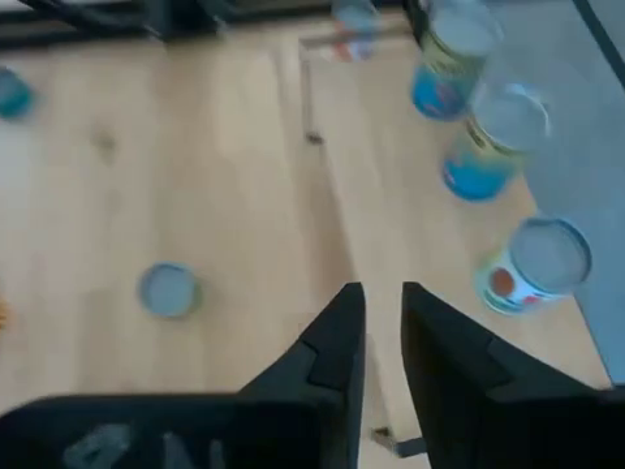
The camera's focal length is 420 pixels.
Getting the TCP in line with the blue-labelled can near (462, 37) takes 0.10 metres to the right and 0.09 metres up.
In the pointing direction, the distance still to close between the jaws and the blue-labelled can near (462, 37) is 0.32 metres.
